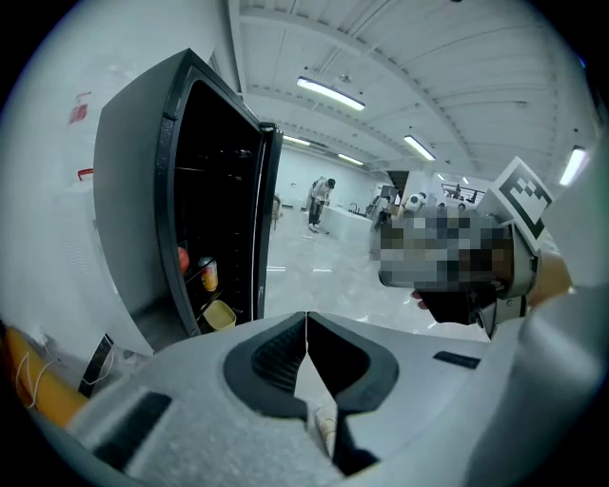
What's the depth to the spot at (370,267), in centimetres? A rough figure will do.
about 208 cm

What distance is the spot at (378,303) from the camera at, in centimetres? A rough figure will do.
about 130 cm

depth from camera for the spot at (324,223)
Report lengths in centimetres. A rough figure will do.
about 373 cm

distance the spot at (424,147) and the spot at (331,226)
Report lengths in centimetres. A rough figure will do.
about 294 cm

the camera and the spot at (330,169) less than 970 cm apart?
yes

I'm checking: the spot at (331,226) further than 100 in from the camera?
yes

